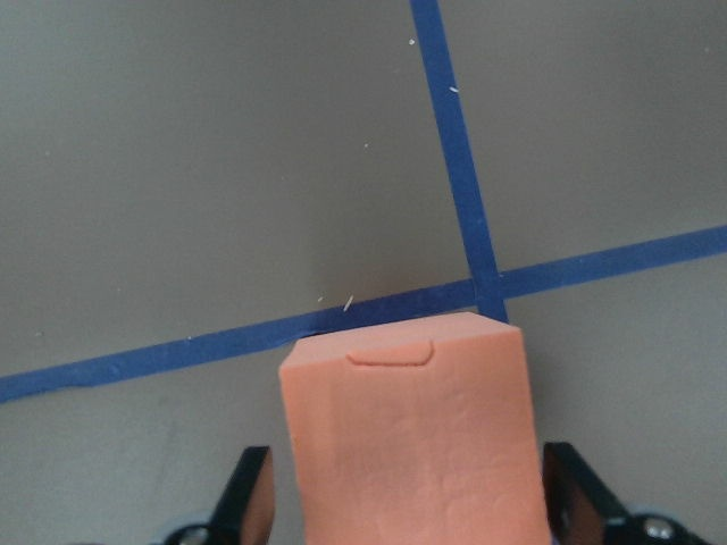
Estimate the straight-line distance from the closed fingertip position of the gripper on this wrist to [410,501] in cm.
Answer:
3.3

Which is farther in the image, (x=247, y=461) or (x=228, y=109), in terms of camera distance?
(x=228, y=109)

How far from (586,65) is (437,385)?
134mm

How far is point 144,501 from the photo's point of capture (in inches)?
7.33

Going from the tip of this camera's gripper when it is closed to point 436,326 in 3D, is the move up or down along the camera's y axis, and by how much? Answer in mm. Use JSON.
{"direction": "up", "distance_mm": 42}

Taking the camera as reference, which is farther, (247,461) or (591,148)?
(591,148)

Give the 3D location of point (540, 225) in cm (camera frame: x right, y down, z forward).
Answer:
(6.2, -1.8, 18.8)

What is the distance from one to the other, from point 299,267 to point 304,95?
0.06 metres

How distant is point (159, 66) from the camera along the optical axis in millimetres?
187

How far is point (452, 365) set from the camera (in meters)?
0.13

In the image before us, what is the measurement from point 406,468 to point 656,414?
112mm

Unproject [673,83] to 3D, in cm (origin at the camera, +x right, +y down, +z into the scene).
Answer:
(11.1, -6.9, 18.9)

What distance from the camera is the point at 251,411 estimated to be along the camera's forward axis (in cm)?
18.7

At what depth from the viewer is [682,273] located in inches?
7.43

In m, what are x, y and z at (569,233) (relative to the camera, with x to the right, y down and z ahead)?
(0.073, -0.015, 0.188)

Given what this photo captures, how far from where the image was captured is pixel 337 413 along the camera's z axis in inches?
5.04

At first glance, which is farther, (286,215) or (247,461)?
(286,215)

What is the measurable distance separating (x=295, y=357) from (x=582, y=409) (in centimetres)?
11.1

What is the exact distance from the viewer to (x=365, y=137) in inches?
7.39

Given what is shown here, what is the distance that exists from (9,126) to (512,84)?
0.590 feet

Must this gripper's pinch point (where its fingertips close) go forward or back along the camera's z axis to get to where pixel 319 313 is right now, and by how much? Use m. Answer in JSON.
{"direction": "forward", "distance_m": 0.027}

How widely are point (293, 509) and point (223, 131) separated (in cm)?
13.0

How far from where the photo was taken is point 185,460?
18.6 cm

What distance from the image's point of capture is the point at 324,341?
164mm

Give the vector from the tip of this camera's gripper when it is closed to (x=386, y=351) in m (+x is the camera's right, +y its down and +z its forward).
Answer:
(-0.007, -0.039, -0.032)
